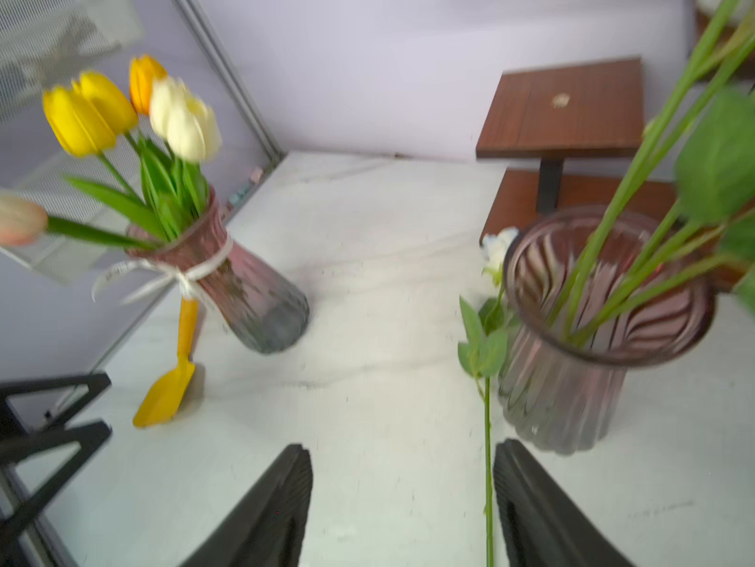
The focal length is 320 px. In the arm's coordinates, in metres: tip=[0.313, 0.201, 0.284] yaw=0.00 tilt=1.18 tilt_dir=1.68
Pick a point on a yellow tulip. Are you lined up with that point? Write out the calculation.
Yellow tulip: at (148, 72)
Where the gripper would land if lowered straight down: (473, 530)
Offset right in the image ≈ -0.209 m
Offset up in the image ≈ 0.272 m
Image right, in the arm's axes = (cos(yaw), sin(yaw)) = (cos(0.00), sin(0.00)) = (1.000, 0.000)
Image up, in the arm's axes = (-sin(yaw), cos(yaw)) = (0.000, 1.000)
Move = offset right × image right + offset up × image up = -0.209 × (1.000, 0.000) + 0.272 × (0.000, 1.000) = (-0.209, 0.272) m
Target = tip + move = (0.313, 0.201) + (-0.209, 0.272) = (0.104, 0.473) m
Length of the move = √((-0.209)² + 0.272²) = 0.343 m
Lined up (within 0.02 m)? 0.343 ≥ 0.02, so no
